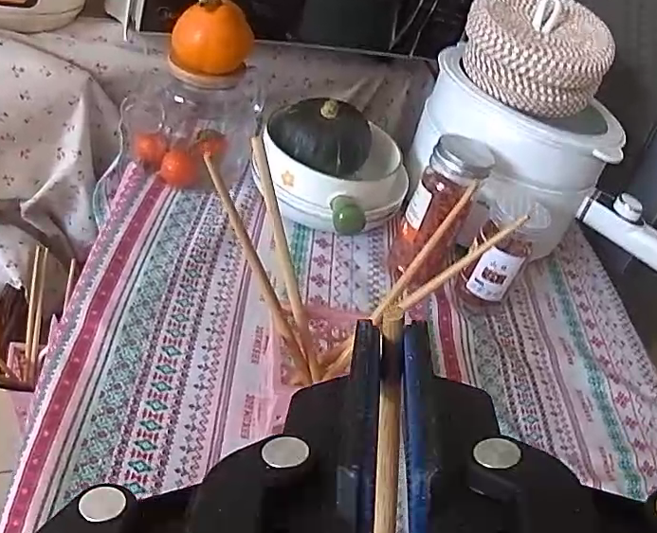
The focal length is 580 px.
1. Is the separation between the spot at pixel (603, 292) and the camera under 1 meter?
Yes
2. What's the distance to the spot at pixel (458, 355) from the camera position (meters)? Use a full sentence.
The picture puts the spot at pixel (458, 355) at a depth of 0.554 meters.
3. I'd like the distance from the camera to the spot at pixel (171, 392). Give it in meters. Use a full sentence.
As far as I can tell, the spot at pixel (171, 392) is 0.438 meters from the camera.
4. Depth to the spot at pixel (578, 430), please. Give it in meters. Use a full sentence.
From the lens, the spot at pixel (578, 430) is about 0.506 meters away.
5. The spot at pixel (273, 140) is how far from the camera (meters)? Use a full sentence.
The spot at pixel (273, 140) lies at roughly 0.611 meters from the camera.
